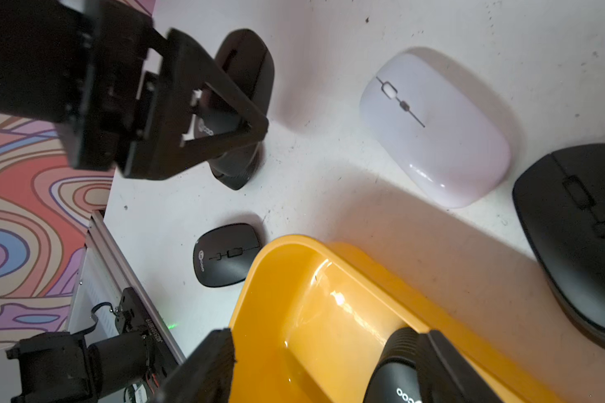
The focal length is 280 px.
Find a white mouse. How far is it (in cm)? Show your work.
Pixel: (435, 133)
Edges: (377, 73), (490, 190)
Size in pixels = sqrt((490 - 377)^2 + (190 - 73)^2) = 163 px
True size ≈ 11.2 cm
Distance = focal length * true size / size in pixels = 280 * 11.2 / 163 = 19.2 cm
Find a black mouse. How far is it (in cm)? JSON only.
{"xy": [226, 250], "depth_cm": 28.2}
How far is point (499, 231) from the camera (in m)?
0.177
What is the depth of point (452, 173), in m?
0.180
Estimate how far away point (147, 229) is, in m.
0.417
